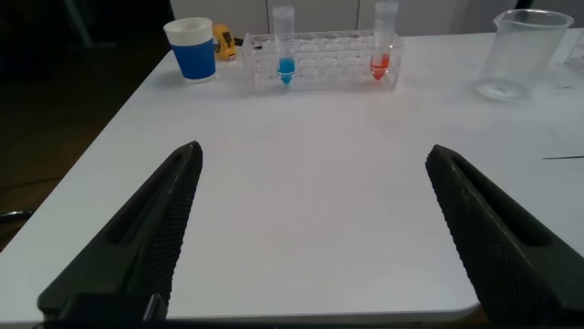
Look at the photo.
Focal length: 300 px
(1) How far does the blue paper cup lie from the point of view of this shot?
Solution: I'd estimate 452 mm.
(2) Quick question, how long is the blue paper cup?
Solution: close to 106 mm
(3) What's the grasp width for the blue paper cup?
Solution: Something like 63 mm.
